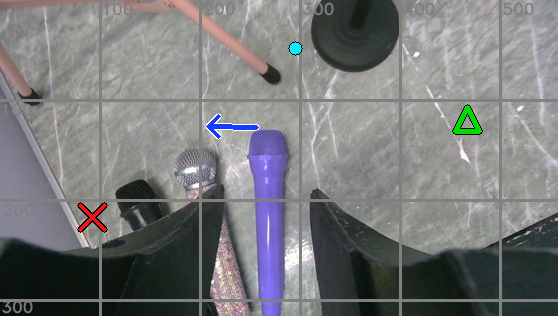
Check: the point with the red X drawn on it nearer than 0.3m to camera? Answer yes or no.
no
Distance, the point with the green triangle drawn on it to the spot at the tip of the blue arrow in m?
0.333m
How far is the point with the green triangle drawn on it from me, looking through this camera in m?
0.355m
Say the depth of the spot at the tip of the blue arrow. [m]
0.384m
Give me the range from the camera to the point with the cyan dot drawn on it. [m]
0.373m
